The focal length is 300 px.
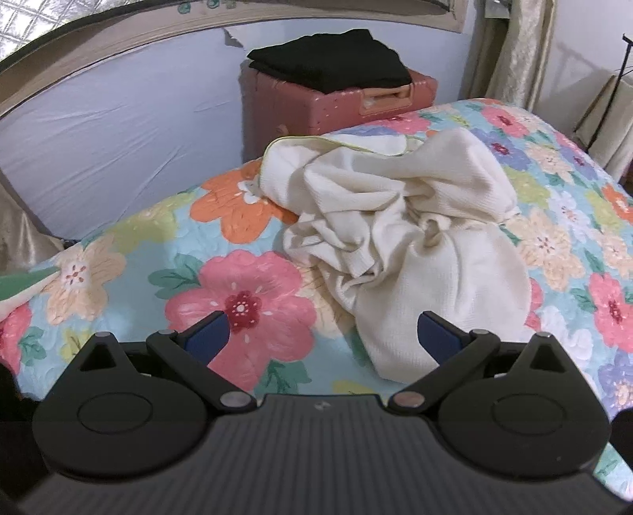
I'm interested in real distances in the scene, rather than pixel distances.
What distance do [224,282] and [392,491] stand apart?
30.7cm

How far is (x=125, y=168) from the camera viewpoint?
24.22 inches

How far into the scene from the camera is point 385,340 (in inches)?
9.69

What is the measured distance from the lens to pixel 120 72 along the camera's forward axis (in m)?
0.447

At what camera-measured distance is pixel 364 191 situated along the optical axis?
31.3 centimetres

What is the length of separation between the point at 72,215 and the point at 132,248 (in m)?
0.493

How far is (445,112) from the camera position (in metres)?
0.619

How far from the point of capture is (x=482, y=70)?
3.664ft

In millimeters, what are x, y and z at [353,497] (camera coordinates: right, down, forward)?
(5, 39, 34)

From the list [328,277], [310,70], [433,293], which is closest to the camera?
[433,293]

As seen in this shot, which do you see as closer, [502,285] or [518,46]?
[502,285]

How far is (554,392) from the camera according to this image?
0.047 meters

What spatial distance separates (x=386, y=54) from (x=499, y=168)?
19.97 inches

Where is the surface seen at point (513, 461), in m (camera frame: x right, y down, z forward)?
(0.034, 0.037, 0.034)

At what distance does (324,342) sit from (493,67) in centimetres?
149.7

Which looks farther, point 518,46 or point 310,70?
point 518,46

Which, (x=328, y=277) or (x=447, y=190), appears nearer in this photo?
(x=447, y=190)

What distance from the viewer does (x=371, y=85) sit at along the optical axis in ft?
1.771

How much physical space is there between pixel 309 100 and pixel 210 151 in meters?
0.388

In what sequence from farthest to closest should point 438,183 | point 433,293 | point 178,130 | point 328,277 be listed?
point 178,130, point 328,277, point 438,183, point 433,293

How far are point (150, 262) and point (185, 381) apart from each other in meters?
0.310

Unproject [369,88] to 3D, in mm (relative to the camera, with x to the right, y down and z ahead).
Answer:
(100, -333, 543)

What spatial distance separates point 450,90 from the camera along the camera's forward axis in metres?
1.188
